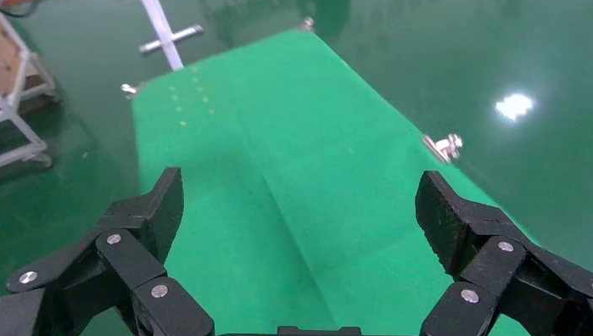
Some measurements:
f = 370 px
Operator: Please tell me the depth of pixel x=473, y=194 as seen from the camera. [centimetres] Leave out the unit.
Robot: 63.1
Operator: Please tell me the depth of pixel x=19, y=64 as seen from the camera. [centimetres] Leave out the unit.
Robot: 201.0
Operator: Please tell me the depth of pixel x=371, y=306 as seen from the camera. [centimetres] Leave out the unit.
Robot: 58.8
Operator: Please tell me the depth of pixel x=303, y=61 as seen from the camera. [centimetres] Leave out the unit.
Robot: 105.4
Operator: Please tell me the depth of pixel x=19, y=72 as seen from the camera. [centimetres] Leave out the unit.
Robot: 196.2
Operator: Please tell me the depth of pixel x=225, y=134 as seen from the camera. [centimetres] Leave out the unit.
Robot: 93.8
